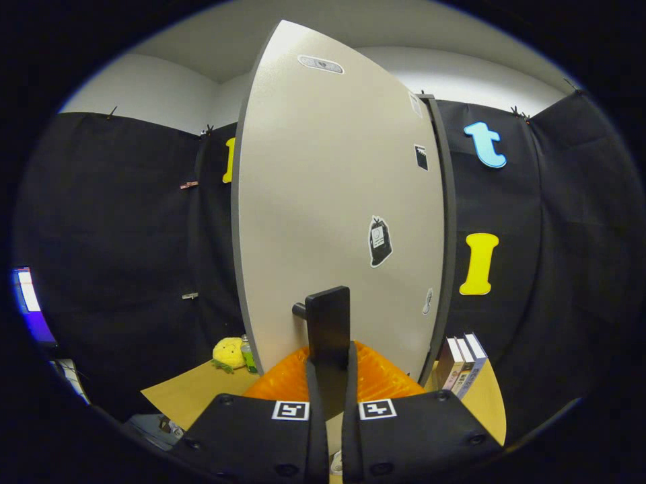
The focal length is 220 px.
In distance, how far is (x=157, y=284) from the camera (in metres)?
0.799

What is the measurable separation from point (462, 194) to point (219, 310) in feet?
4.199

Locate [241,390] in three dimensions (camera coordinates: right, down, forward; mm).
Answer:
(-299, 594, 571)

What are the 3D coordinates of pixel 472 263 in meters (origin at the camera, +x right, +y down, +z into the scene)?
(0.587, 0.090, 0.723)

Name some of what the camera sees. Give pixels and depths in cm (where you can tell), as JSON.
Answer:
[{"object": "cabinet door", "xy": [330, 202]}, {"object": "table", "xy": [196, 393], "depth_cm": 49.6}, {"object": "yellow plush toy", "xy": [229, 352], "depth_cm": 68.1}, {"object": "black door handle", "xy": [328, 327]}]

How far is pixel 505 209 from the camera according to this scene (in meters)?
0.658

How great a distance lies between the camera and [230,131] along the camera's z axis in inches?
38.63

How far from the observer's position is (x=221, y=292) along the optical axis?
1015mm

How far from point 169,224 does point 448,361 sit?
1274 mm

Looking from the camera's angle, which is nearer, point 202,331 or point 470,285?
point 470,285

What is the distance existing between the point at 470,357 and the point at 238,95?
1.790 meters

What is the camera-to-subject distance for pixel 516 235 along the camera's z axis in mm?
647

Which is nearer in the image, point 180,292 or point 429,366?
point 429,366

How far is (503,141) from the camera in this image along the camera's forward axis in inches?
24.42

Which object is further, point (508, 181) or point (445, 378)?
point (508, 181)

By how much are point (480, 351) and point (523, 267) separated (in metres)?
0.553

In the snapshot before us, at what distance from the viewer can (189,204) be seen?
1000 mm

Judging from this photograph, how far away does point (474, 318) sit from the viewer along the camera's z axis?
2.374ft
